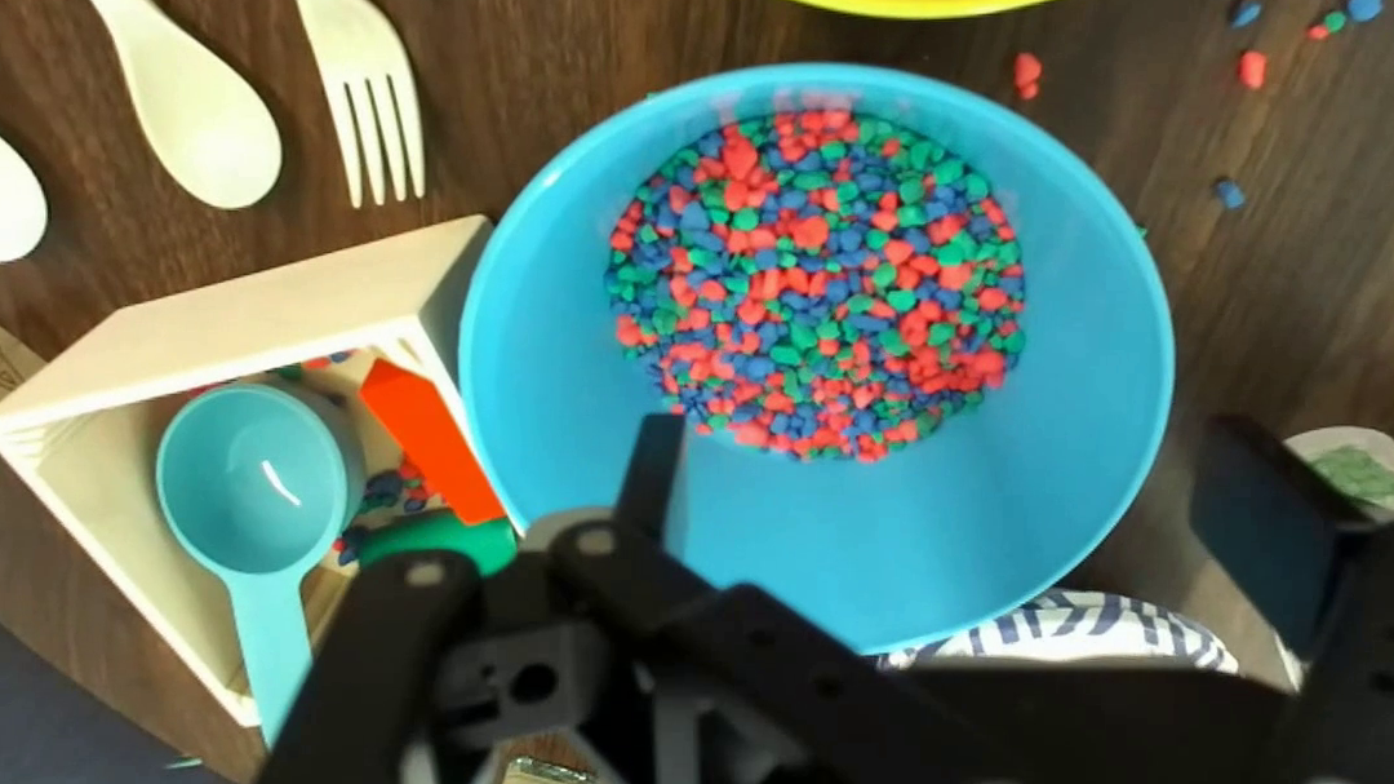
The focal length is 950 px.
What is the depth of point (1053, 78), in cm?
25.6
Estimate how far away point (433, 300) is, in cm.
23.8
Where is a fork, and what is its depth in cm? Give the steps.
Location: (356, 43)
Opposite edges: (312, 45), (388, 21)
Size in the image = √((388 − 312)² + (45 − 21)²) = 80 px
Physical size ≈ 2.2 cm
Depth = focal length × physical size / size in the image = 950 × 2.2 / 80 = 26.1 cm
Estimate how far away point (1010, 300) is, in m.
0.277
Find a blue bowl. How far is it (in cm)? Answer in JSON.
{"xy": [906, 544], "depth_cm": 28.7}
